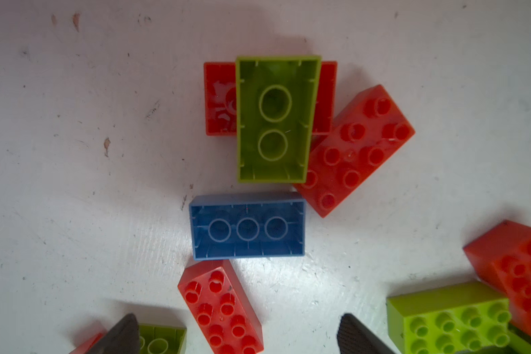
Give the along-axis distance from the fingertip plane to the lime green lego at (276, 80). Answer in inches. 1.5 inches.
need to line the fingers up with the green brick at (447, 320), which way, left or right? Right.
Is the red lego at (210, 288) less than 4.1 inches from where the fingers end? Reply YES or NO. YES.
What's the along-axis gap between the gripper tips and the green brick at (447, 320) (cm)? 3.1 centimetres.
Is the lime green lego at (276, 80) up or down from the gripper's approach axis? Up.
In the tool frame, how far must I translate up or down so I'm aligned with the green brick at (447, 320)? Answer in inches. 1.5 inches down.
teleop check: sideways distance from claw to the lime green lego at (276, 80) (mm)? 16 millimetres right.
